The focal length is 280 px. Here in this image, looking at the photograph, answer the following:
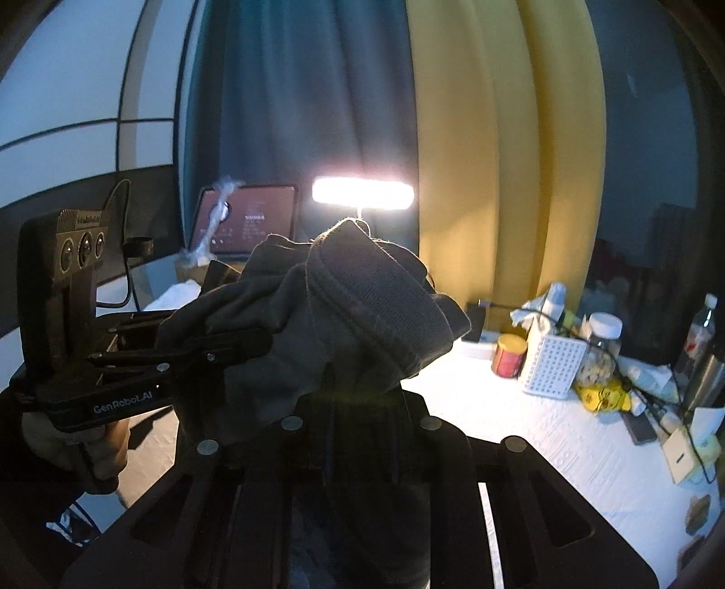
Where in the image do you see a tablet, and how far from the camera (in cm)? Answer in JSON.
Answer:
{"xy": [247, 220], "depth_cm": 54.5}

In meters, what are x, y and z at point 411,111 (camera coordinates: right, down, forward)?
(0.096, -0.334, 0.422)

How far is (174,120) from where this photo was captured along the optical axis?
0.498 m

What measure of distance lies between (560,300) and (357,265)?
0.418 m

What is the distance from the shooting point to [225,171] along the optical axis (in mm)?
622

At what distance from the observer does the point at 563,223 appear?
1.119 feet

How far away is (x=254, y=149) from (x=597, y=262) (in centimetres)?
89.4

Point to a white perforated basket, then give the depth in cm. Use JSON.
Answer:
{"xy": [551, 363], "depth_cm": 35.0}

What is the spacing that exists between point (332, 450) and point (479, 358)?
47.8 centimetres

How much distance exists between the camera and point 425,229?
0.495m

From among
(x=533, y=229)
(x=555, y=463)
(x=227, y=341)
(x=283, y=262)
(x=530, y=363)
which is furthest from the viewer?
(x=533, y=229)

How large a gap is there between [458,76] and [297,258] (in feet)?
1.363

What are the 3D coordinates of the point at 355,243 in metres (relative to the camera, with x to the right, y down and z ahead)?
(-0.001, -0.018, 0.094)

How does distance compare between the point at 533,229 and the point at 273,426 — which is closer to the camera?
the point at 273,426

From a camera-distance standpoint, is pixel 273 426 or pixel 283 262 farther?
pixel 283 262

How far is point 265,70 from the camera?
455 millimetres

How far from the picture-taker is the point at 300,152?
52.6 centimetres

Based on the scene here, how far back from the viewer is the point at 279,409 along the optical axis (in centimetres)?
12.6

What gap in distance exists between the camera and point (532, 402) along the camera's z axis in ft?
1.195

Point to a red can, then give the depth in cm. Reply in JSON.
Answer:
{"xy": [510, 356], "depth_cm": 41.4}
